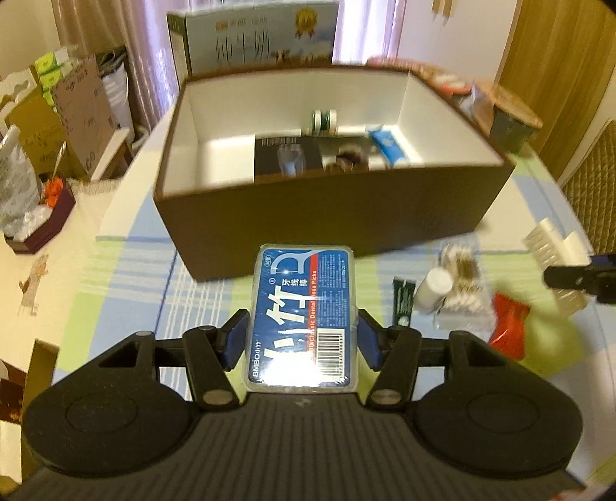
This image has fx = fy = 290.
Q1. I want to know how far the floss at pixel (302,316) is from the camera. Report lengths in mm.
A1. 135

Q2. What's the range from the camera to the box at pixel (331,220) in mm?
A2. 239

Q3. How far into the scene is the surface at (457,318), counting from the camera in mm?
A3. 251

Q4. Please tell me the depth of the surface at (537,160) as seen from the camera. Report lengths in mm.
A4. 452

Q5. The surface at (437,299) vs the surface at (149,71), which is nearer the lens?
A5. surface at (437,299)

